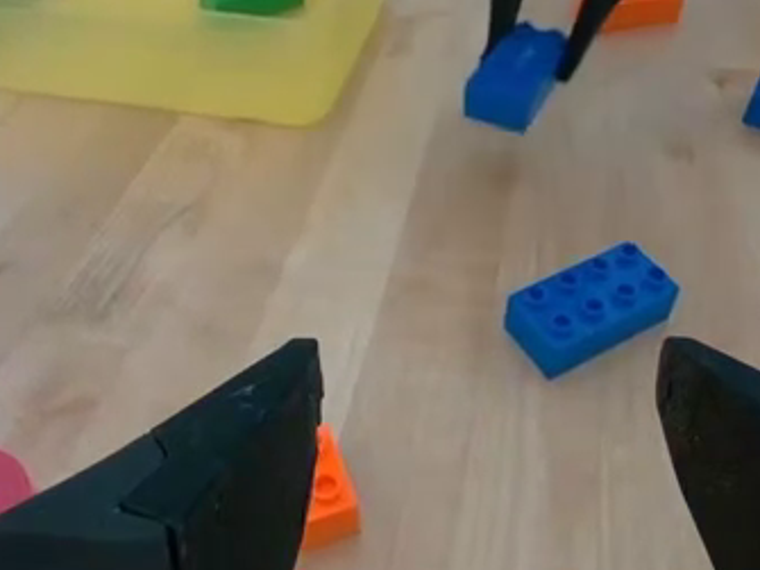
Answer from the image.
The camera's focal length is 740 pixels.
Which way should the wrist shift in the image, right or left, to go from hovering above the orange block @ (332, 521) to hovering above the blue block @ (609, 296)?
Answer:
Right.
Measuring how far the blue block @ (609, 296) is from the orange block @ (332, 521), with the tape's end hooked on the orange block @ (332, 521), which way does the tape run across the photo: left or right?
Answer:
Right.
Moving your eyes downward from the top of the picture, which do you hit first: the orange block @ (332, 521) or the blue block @ (609, 296)?
Answer:
The blue block.
